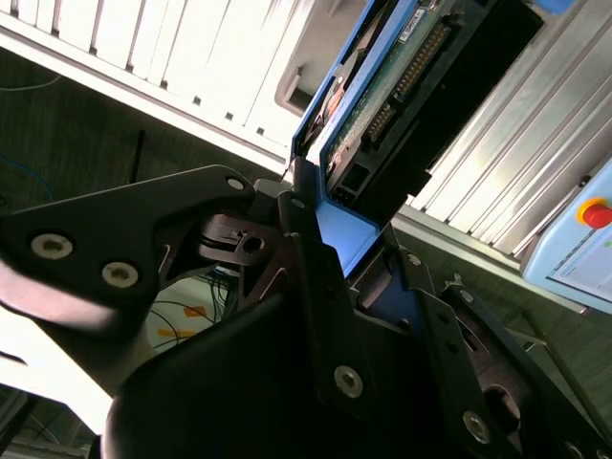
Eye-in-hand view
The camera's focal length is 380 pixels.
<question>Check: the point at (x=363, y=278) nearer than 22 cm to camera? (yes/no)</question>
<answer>Yes</answer>
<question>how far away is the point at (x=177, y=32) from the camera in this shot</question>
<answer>39.9 cm</answer>
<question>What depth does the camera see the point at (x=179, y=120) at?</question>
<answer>44.6 cm</answer>
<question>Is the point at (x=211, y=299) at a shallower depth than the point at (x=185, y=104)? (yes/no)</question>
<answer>No</answer>
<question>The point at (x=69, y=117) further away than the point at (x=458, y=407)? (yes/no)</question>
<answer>Yes</answer>
